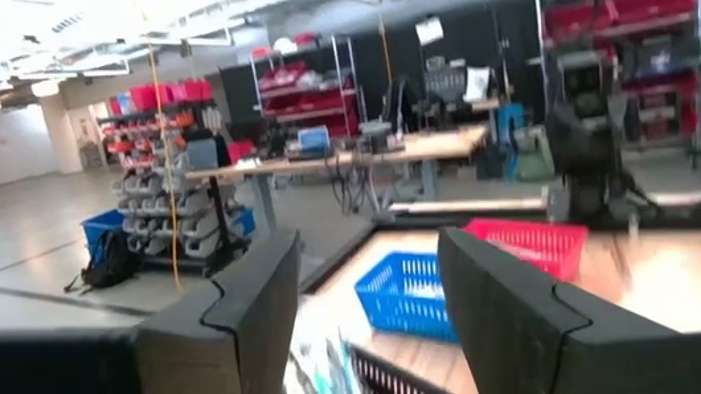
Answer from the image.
Q: Moving forward 20 centimeters along where it's aimed, does the hand stay short of the blue basket at <406, 311>? (yes/no)
A: Yes.
Q: Could you tell me the side and height adjustment to line the gripper up with the blue basket at <406, 311>?
A: Right: 6.9 centimeters, down: 24.3 centimeters.
